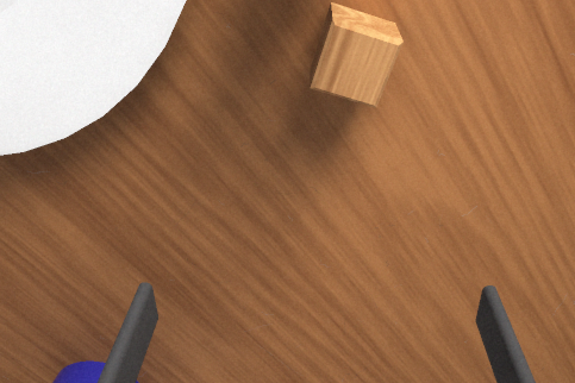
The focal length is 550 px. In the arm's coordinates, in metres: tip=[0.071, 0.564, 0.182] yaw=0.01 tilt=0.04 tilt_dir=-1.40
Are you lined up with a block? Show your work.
Block: pixel (355, 55)
Where the gripper would land: (315, 108)
Gap right in the image ≈ 0.015 m
Gap up in the image ≈ 0.033 m
Image right, in the arm's axes = (cos(yaw), sin(yaw)) = (cos(0.01), sin(0.01)) = (1.000, 0.010)
Image up, in the arm's axes = (-sin(yaw), cos(yaw)) = (-0.010, 1.000)
Move = gap right × image right + gap up × image up = 0.015 × (1.000, 0.010) + 0.033 × (-0.010, 1.000) = (0.015, 0.033) m
New position = tip + move = (0.071, 0.564) + (0.015, 0.033) = (0.086, 0.597) m
Distance to move = √(0.015² + 0.033²) = 0.036 m
Lined up (within 0.02 m)? 0.036 ≥ 0.02, so no
